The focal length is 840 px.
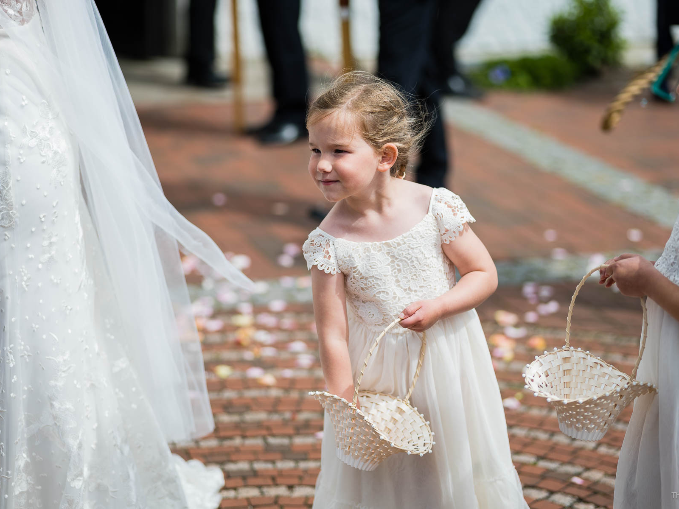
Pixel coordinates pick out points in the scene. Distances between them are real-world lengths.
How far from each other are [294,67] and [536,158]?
2409 mm

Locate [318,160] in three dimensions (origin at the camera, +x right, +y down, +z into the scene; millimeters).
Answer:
(-54, -247, 2206)

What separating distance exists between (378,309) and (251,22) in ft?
32.3

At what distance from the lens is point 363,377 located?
7.84ft

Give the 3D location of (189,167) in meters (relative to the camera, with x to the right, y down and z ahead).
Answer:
(-1.33, -0.77, 7.37)

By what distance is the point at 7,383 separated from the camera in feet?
7.65

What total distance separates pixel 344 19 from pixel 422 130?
3.50 meters

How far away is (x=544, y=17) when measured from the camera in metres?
12.0

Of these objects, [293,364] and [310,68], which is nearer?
[293,364]

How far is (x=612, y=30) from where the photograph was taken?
10.9 meters

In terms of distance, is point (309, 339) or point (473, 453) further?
point (309, 339)

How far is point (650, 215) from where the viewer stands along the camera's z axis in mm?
6060

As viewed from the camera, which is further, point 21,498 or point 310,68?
point 310,68

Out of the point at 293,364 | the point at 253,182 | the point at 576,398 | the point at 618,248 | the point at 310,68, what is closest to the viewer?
the point at 576,398

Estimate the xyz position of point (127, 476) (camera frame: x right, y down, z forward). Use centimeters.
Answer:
(-64, 67, 254)

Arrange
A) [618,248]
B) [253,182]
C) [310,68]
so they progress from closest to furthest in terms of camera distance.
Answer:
[618,248] → [253,182] → [310,68]

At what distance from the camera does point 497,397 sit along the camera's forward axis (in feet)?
8.01

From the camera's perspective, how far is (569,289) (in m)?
4.88

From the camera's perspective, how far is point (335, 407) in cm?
207

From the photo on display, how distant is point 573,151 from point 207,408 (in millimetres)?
5791

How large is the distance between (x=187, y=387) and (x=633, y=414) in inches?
56.5

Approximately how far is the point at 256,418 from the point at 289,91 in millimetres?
4866

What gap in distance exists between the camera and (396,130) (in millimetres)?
2299
